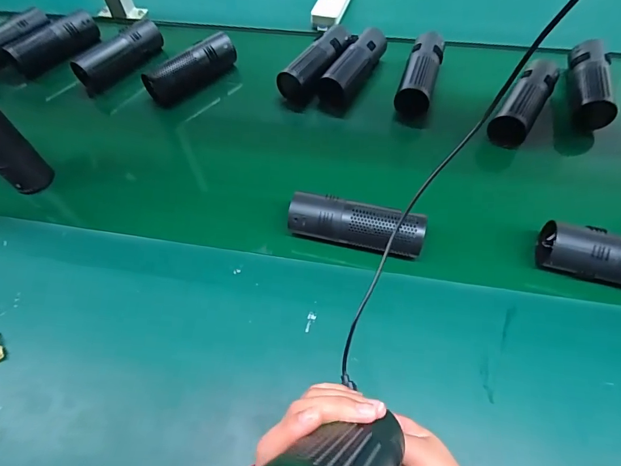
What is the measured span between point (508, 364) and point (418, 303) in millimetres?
108

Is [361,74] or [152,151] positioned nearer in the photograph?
[361,74]

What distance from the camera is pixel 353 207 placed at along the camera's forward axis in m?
0.45

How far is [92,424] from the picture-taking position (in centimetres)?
37.5

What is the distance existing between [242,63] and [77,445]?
64.9cm

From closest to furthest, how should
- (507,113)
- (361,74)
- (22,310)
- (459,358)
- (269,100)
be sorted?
(459,358) → (22,310) → (507,113) → (361,74) → (269,100)

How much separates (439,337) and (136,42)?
27.88 inches

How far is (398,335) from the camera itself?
40.0cm

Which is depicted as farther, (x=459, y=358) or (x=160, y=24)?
(x=160, y=24)

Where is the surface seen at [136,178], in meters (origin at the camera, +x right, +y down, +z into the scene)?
(-0.329, -0.104, 0.717)

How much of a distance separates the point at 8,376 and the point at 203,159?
512mm

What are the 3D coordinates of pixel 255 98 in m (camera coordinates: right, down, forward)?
(-0.112, -0.275, 0.774)

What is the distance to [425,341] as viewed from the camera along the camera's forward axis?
398mm

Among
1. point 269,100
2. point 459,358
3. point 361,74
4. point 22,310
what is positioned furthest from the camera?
point 269,100

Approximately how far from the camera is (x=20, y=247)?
1.584ft

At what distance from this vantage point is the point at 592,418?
36.8 cm

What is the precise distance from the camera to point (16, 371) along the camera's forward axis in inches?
15.59

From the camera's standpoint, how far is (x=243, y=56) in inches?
28.54

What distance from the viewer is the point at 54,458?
0.36 m

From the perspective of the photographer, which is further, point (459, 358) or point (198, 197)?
point (198, 197)

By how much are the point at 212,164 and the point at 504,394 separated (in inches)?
26.14

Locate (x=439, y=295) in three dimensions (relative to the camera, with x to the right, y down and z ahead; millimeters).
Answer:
(144, 70, 422)

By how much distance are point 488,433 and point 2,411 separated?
474 mm
